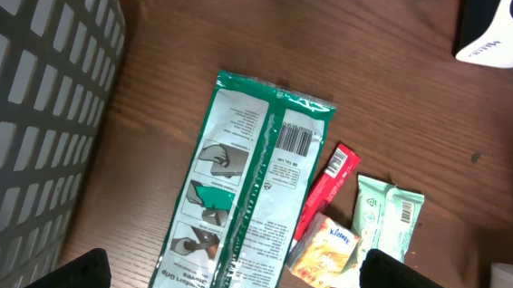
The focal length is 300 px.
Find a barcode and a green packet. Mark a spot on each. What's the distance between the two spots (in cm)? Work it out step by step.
Barcode: pixel (295, 138), depth ≈ 32.8 cm
Green packet: pixel (263, 133), depth ≈ 32.6 cm
Difference across the image ≈ 3.7 cm
Depth difference = 32.8 - 32.6 = 0.2 cm
Distance = √(difference across the image² + depth difference²) = √(3.7² + 0.2²) = 3.7 cm
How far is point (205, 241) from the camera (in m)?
0.320
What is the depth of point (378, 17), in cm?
35.8
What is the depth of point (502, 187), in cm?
37.0
